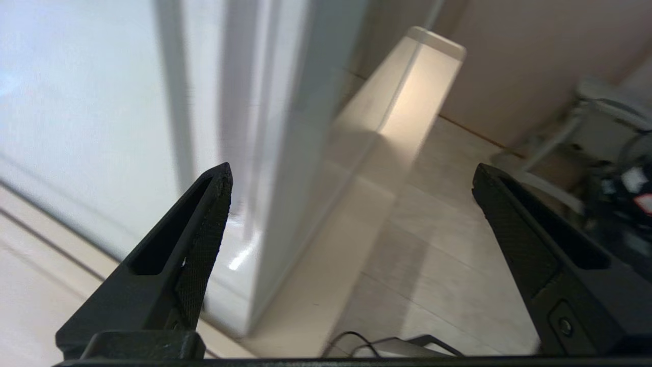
### Which one is more in the foreground, the point at (251,232) or the point at (350,206)?
the point at (251,232)

### If you measured from the camera, how much farther would the point at (582,124) be than the point at (334,291)? No need to be exact. Don't use digits.
one hundred three centimetres

### Work out how far the point at (27,214) is from the camera's viewpoint. No need to be exact. Don't use digits.
thirty centimetres

### How far back from the lens is the point at (487,32)? No need to be exact. Don't use digits.
one hundred forty-nine centimetres

### Any idea how far the point at (251,232) is from the point at (350,206)? No need to be exact. Don't use digits.
twenty-six centimetres

